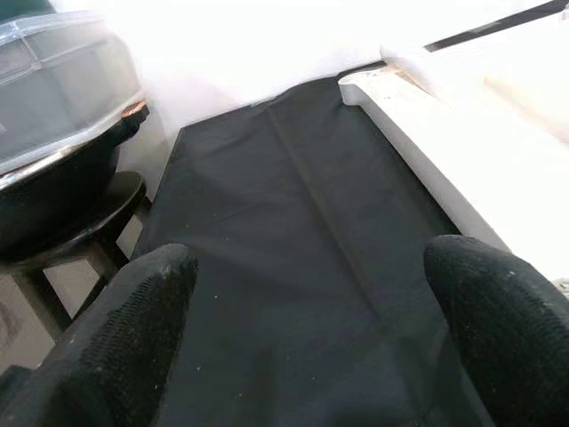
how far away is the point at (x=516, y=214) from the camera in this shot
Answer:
21.5 cm
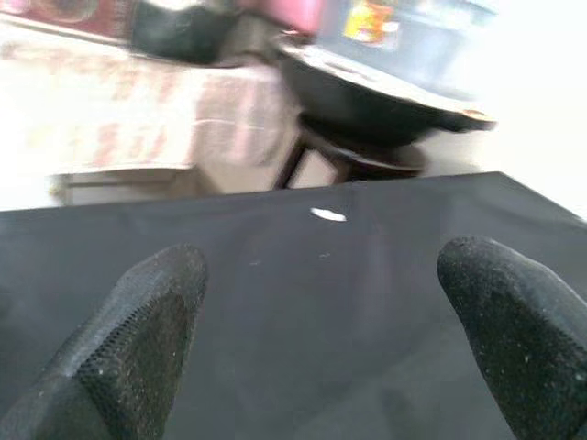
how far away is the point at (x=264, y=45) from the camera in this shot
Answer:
74.1 cm
